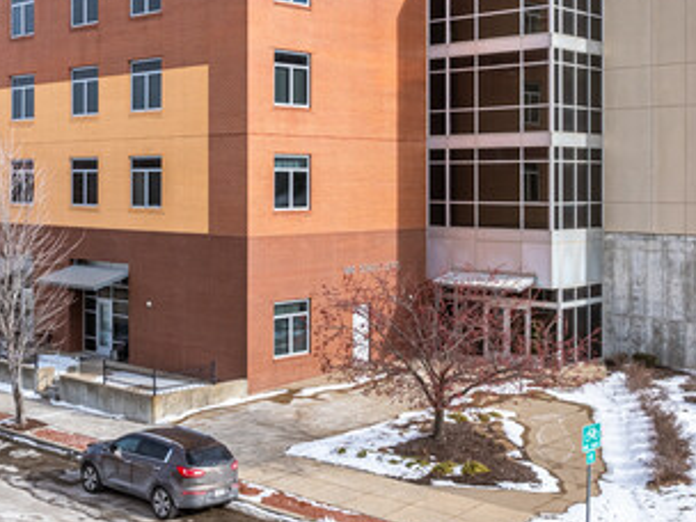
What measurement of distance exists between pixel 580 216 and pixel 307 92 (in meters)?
10.1

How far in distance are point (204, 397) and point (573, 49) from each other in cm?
1649

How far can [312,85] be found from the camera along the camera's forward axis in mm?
28260

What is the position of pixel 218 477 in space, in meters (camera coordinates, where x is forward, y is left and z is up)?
(17.47, 2.46, -4.04)

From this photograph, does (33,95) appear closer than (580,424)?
No

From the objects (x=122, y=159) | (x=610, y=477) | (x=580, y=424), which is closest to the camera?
(x=610, y=477)

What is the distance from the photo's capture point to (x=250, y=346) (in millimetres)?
26664

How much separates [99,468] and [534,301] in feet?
55.5

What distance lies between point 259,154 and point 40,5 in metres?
11.7

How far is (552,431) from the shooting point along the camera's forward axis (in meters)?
24.2

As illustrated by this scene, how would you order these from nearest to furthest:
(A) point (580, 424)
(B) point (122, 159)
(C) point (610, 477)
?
1. (C) point (610, 477)
2. (A) point (580, 424)
3. (B) point (122, 159)

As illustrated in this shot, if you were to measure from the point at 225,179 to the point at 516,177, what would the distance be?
996 centimetres

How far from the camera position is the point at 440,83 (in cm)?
3237

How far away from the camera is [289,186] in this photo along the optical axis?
27.8 meters

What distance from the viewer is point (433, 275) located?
32.9 m

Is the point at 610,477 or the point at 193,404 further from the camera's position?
the point at 193,404

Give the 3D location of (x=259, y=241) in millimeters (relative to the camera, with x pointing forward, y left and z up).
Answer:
(26717, 2594, 578)

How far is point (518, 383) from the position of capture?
1099 inches

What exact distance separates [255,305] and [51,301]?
28.7 ft

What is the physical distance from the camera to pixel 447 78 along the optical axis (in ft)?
106

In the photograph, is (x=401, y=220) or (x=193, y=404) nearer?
(x=193, y=404)

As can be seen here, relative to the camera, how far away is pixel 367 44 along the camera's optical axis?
30.0 metres

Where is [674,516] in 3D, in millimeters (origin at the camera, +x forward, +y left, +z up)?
(18210, -5886, -4605)
